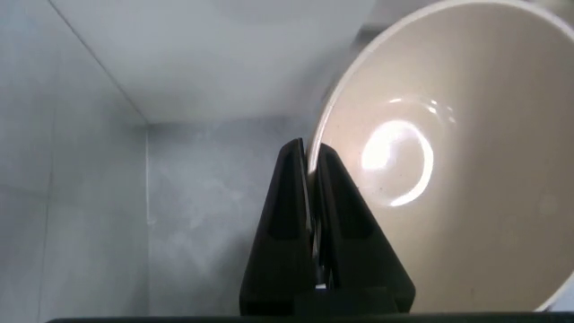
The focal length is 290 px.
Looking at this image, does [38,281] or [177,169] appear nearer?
[38,281]

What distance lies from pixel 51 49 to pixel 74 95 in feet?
0.215

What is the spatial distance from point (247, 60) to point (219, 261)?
0.482m

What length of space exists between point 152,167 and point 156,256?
0.716 feet

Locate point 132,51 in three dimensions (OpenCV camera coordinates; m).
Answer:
(-0.227, -0.167, 0.426)

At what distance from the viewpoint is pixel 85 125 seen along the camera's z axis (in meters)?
0.434

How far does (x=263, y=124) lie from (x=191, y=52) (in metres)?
0.390

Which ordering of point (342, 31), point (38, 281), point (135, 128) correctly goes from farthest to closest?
1. point (135, 128)
2. point (342, 31)
3. point (38, 281)

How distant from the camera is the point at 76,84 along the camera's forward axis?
41.1 centimetres

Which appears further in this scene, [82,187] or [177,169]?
[177,169]

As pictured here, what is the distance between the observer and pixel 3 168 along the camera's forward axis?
0.280 metres

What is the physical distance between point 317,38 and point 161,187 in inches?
20.52

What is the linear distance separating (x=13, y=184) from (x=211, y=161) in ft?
1.611

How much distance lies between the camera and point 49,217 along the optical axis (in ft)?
1.124

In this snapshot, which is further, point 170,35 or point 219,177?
point 219,177

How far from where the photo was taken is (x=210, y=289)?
701 mm

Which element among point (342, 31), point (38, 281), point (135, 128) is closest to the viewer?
point (38, 281)

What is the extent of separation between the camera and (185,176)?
2.468 ft

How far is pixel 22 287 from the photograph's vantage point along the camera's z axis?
0.976 ft

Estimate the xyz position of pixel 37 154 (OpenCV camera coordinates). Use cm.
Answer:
(-28.2, -1.2, 32.7)

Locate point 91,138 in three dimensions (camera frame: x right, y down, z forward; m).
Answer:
(-0.305, -0.042, 0.455)

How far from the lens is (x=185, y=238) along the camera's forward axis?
71.9 centimetres

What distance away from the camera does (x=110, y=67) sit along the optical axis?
454 millimetres
